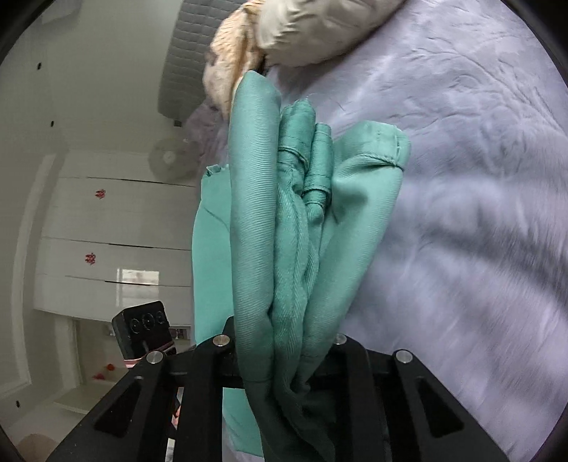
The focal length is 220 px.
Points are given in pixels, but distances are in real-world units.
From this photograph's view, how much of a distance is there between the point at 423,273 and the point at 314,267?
90 mm

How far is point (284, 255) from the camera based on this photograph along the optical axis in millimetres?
77

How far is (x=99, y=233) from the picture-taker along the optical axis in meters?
1.56

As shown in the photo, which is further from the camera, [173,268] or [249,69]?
[173,268]

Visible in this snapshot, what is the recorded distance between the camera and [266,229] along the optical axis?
71 mm

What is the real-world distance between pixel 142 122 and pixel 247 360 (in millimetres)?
2336

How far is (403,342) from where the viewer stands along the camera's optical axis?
0.408 ft

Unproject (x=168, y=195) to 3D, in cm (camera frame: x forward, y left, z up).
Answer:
(204.3, 118.8, 37.6)

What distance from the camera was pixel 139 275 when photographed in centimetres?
171.1

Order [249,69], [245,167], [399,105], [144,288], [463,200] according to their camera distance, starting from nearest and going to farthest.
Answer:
[245,167] < [463,200] < [399,105] < [249,69] < [144,288]

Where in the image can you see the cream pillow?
(319,25)

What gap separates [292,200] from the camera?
0.08 metres

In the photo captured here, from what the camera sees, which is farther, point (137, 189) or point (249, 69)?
point (137, 189)

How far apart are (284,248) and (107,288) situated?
2205 millimetres

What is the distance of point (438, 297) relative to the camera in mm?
109

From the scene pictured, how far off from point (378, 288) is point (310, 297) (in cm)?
9.6

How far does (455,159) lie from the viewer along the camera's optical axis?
0.321 feet

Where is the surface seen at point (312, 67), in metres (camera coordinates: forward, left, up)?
(0.279, -0.047, 0.261)
